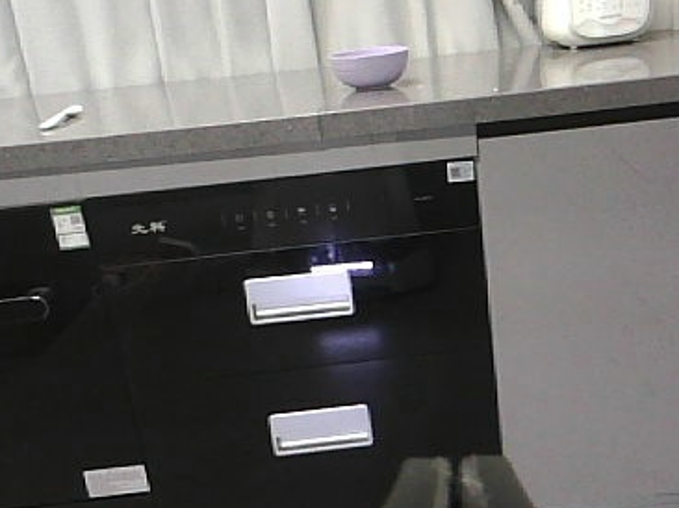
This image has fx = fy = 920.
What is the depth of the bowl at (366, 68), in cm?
146.9
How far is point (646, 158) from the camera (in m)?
1.372
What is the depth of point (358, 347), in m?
1.470
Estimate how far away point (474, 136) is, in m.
1.357
